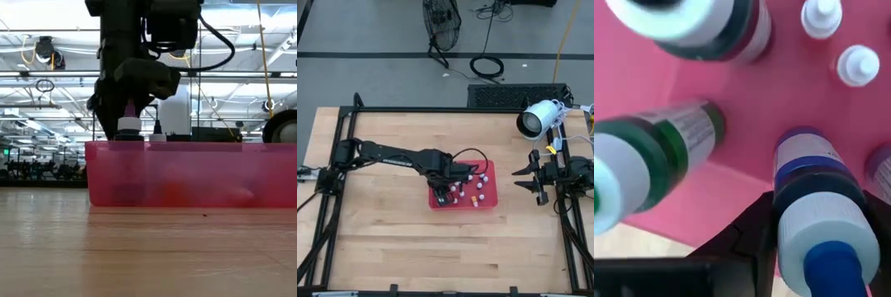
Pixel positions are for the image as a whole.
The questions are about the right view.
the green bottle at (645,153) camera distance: 3.9 inches
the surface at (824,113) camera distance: 6.1 inches
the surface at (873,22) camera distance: 5.3 inches
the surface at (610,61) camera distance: 6.9 inches
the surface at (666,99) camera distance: 6.8 inches
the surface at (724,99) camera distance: 6.5 inches
